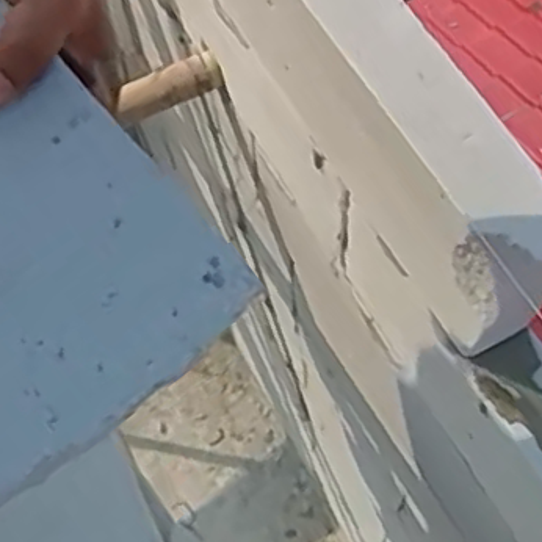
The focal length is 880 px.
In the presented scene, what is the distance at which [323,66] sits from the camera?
2.474 ft

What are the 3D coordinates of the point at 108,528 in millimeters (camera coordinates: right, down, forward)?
(-106, 169, 606)

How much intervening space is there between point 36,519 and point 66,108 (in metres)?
0.318

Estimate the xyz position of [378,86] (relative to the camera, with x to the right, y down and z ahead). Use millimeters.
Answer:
(84, -145, 674)

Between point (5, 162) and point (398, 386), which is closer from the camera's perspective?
point (5, 162)

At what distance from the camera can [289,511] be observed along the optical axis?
240.3 cm

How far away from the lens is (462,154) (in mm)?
662

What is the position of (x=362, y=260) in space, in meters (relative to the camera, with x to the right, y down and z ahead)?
(0.098, -0.011, 0.933)

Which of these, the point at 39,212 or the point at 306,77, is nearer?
the point at 39,212

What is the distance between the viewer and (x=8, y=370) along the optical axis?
14.54 inches

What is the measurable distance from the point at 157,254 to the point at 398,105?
33.4 cm

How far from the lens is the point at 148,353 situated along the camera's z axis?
381 millimetres

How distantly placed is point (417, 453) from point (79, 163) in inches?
32.33

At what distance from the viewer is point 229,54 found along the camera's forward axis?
3.353 feet

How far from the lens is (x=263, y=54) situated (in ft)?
2.931

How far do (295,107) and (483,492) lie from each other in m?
0.450

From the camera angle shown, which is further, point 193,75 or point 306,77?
point 193,75

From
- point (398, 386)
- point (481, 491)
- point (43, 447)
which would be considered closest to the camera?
point (43, 447)

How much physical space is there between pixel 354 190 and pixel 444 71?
0.198 metres

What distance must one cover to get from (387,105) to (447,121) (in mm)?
48

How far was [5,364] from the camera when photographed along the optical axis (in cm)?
37.0

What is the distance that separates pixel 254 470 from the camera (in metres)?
2.451

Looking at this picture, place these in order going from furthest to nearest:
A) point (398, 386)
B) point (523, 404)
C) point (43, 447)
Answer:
point (398, 386) > point (523, 404) > point (43, 447)
